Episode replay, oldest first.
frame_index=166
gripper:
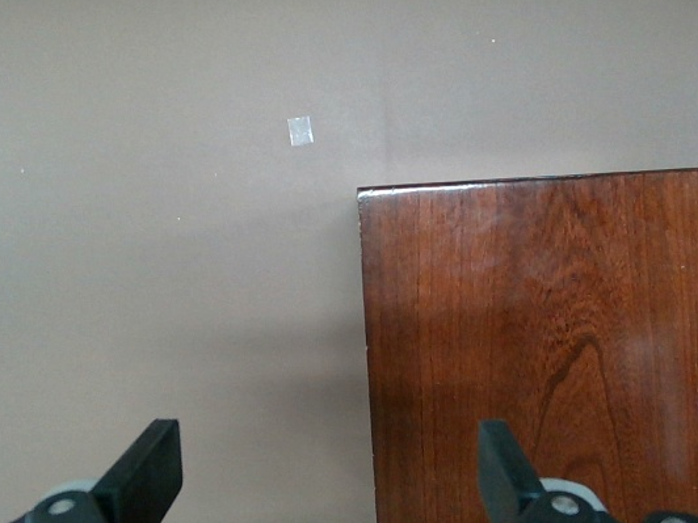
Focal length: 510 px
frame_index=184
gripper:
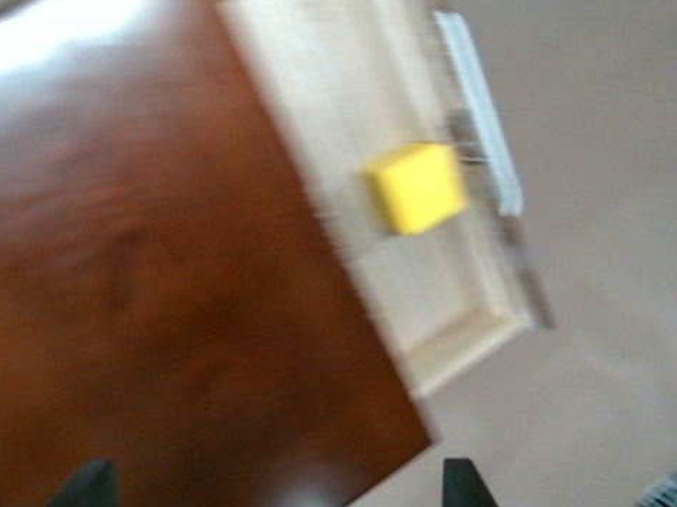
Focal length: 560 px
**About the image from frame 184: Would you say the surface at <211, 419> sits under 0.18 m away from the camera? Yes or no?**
no

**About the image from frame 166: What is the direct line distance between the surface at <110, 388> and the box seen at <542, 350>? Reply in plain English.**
The actual distance between the surface at <110, 388> and the box seen at <542, 350> is close to 0.480 m.

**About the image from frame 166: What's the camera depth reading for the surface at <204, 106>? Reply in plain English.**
The surface at <204, 106> lies at roughly 0.557 m from the camera.

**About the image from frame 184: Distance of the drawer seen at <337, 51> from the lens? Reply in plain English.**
As far as I can tell, the drawer seen at <337, 51> is 0.406 m from the camera.

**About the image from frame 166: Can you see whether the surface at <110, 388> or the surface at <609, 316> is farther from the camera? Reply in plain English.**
Of the two, the surface at <110, 388> and the surface at <609, 316>, the farther is the surface at <110, 388>.

